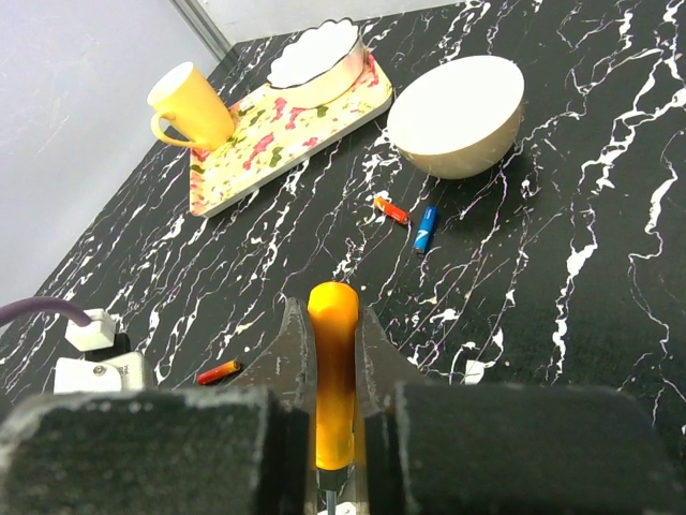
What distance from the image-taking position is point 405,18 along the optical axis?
0.581 m

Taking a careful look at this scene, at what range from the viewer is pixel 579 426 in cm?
3.6

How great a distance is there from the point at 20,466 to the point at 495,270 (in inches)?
12.60

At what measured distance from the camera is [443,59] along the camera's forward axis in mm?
492

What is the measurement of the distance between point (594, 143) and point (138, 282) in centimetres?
52.7

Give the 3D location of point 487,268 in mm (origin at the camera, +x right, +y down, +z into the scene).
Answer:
(108, 5, 325)

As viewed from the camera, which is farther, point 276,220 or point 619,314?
point 276,220

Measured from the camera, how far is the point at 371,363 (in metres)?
0.096

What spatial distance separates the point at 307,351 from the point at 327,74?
47.6cm

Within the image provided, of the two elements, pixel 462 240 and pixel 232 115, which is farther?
pixel 232 115

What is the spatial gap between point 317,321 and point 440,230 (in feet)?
0.864

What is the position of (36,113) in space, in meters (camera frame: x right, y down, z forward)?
(-0.478, -0.229, 0.639)

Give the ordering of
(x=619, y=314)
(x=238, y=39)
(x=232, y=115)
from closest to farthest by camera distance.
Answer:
(x=619, y=314), (x=232, y=115), (x=238, y=39)

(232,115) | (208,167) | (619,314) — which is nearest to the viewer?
(619,314)

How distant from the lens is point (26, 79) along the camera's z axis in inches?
24.49

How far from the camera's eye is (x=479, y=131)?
1.178 ft

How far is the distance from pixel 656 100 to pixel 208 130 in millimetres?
520

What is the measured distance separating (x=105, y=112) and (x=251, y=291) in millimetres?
507

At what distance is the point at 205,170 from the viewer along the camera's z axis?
607 millimetres

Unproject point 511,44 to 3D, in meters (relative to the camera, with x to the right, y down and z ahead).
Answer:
(0.179, -0.236, 0.451)

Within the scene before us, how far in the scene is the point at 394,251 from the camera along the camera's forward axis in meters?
0.376

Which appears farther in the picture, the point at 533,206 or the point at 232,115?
the point at 232,115

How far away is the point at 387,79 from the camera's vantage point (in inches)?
19.30
